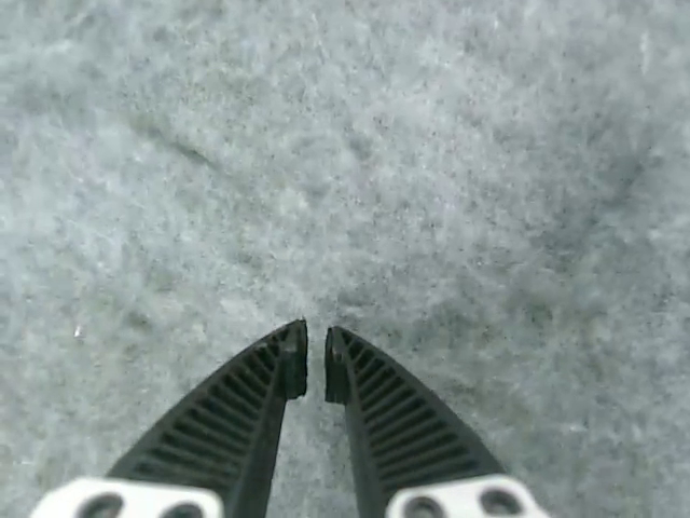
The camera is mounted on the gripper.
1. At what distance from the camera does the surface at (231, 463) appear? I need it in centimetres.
8.4 centimetres
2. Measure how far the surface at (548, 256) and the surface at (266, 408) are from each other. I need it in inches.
3.7 inches
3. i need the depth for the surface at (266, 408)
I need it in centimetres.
9.7 centimetres
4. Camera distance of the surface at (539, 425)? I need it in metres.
0.140 metres
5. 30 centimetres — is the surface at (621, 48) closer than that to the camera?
Yes
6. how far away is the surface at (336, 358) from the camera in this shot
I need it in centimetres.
11.4 centimetres
